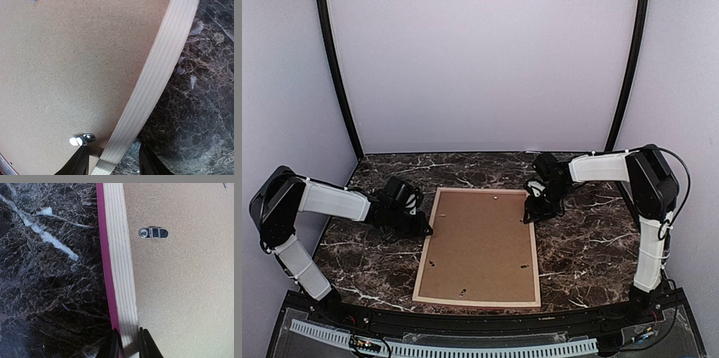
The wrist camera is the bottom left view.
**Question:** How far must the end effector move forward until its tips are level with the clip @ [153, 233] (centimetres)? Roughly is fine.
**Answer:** 5 centimetres ahead.

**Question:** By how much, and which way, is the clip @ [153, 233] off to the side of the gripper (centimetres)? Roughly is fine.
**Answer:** From here, 2 centimetres right.

